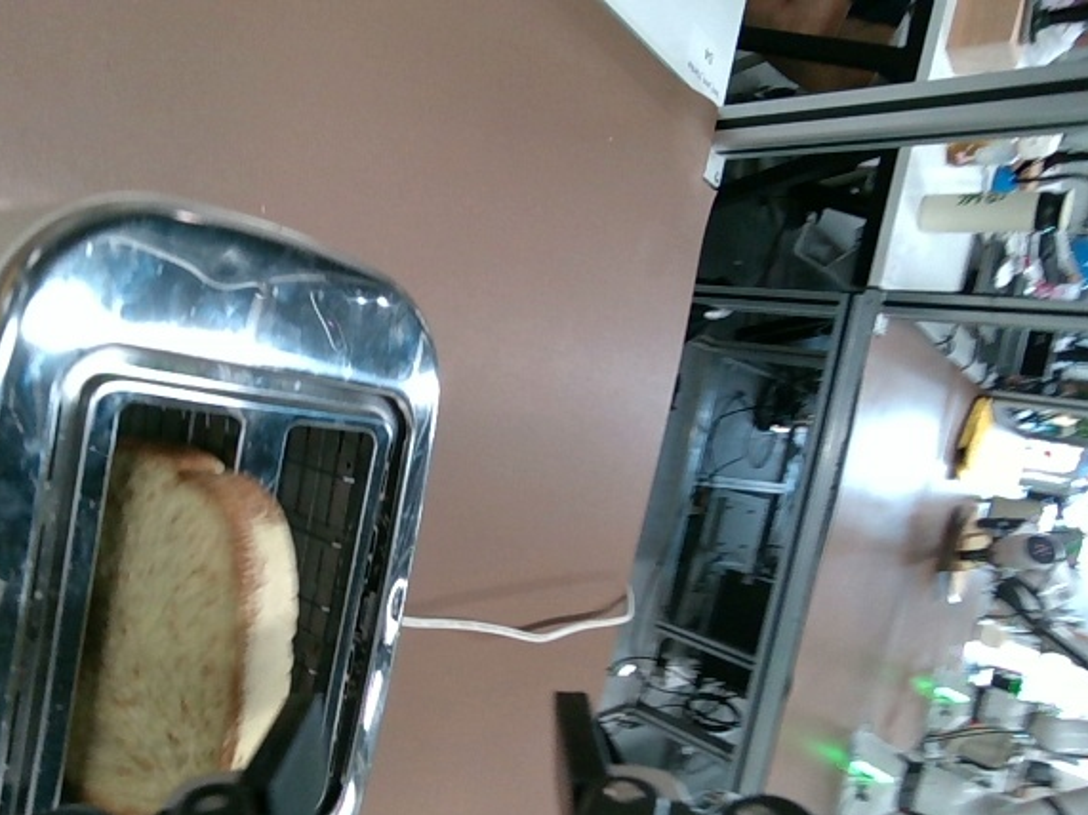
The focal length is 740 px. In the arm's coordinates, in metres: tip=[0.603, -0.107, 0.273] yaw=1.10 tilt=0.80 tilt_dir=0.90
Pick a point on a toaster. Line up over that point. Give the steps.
Toaster: pixel (44, 337)
Spot straight below the gripper: (296, 639)
Error right in the image ≈ -0.042 m
Error up in the image ≈ 0.084 m
Image right, in the arm's axes = (cos(yaw), sin(yaw)) = (cos(1.10), sin(1.10)) = (0.454, 0.891)
Image up, in the arm's axes = (-sin(yaw), cos(yaw)) = (-0.891, 0.454)
Move = error right * image right + error up * image up = -0.042 * (0.454, 0.891) + 0.084 * (-0.891, 0.454) = (-0.094, 0.001) m
Target = tip + move = (0.603, -0.107) + (-0.094, 0.001) = (0.509, -0.106) m
Distance to move = sqrt((-0.094)^2 + 0.001^2) = 0.094 m
Lined up before moving (within 0.02 m)? 0.094 >= 0.02, so no
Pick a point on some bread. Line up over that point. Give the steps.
Bread: pixel (183, 684)
Spot straight below the gripper: (296, 639)
Error right in the image ≈ -0.026 m
Error up in the image ≈ -0.009 m
Image right, in the arm's axes = (cos(yaw), sin(yaw)) = (cos(1.10), sin(1.10)) = (0.454, 0.891)
Image up, in the arm's axes = (-sin(yaw), cos(yaw)) = (-0.891, 0.454)
Move = error right * image right + error up * image up = -0.026 * (0.454, 0.891) + (-0.009) * (-0.891, 0.454) = (-0.004, -0.027) m
Target = tip + move = (0.603, -0.107) + (-0.004, -0.027) = (0.599, -0.134) m
Distance to move = sqrt((-0.004)^2 + (-0.027)^2) = 0.027 m
Lined up before moving (within 0.02 m)? 0.027 >= 0.02, so no
